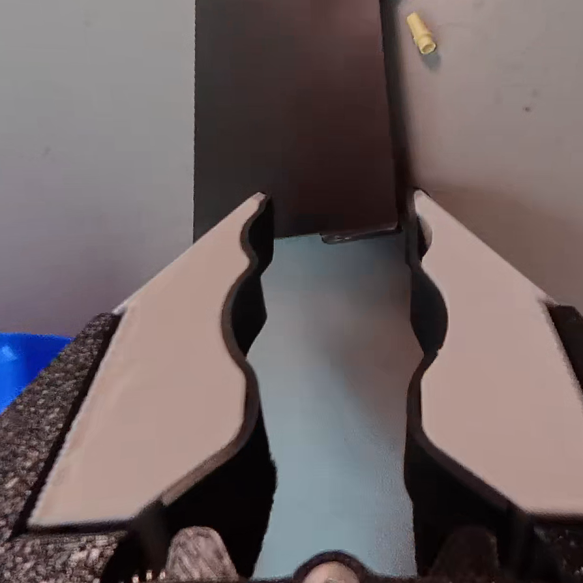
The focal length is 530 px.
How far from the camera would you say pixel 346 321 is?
6.25 inches

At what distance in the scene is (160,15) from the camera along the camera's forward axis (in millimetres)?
211

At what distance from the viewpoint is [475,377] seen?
0.261 feet

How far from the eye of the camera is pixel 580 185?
0.126 meters

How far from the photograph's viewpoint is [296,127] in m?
0.160

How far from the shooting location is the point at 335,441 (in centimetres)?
15.8
